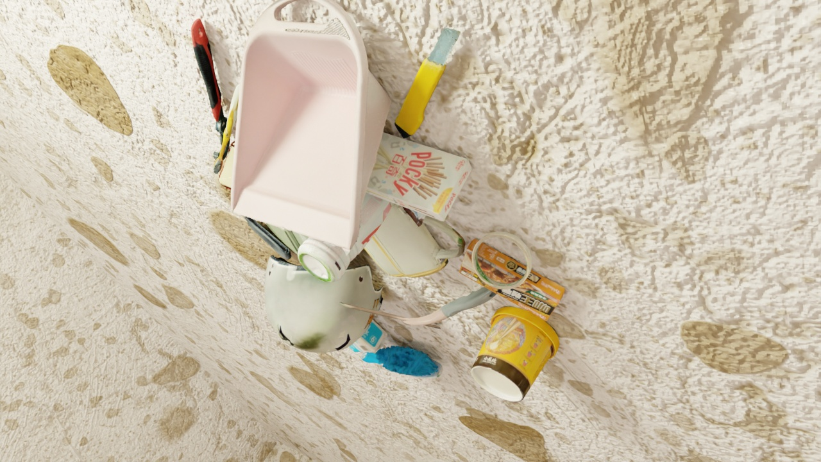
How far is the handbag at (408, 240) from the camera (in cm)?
92.3
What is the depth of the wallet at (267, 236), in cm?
124.4
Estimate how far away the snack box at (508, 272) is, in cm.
88.3
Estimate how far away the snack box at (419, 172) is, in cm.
77.8
